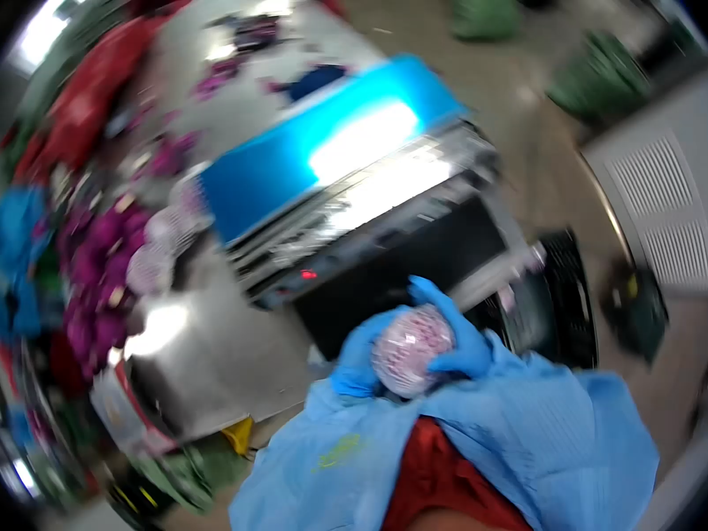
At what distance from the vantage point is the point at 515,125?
1.26m

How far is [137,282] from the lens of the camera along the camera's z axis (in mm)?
510

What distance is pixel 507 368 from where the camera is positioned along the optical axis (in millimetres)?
289

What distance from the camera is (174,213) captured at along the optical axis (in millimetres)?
493

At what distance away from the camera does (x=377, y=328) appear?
1.246 feet

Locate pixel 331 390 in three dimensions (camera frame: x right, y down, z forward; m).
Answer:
(-0.032, 0.174, 0.349)

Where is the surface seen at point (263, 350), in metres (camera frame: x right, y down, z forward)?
(-0.201, 0.187, 0.559)

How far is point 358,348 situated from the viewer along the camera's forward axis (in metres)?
0.37

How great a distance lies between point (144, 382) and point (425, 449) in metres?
0.84

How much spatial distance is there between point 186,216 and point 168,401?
1.838 feet

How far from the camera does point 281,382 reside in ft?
1.82

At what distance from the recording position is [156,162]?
0.62m

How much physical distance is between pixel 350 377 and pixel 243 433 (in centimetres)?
117.5

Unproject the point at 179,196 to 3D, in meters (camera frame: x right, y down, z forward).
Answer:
(-0.377, -0.149, 0.487)

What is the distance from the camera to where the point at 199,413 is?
1.973 ft
